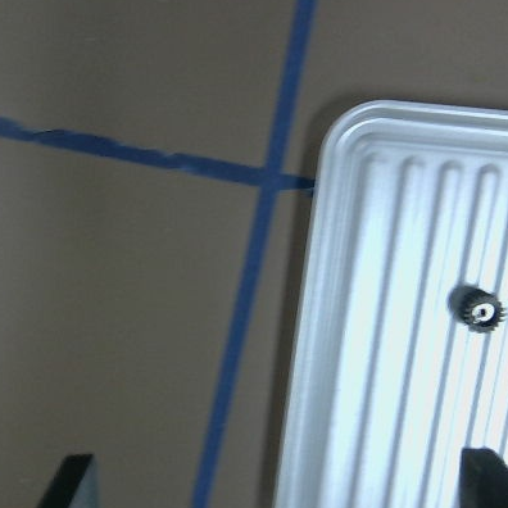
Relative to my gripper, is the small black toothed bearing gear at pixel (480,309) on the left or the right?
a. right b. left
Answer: a
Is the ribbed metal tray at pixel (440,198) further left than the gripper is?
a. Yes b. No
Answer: b
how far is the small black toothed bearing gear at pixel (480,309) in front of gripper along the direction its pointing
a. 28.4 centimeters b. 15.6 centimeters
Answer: b
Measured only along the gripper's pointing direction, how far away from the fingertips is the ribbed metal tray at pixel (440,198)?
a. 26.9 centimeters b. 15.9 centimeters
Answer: b
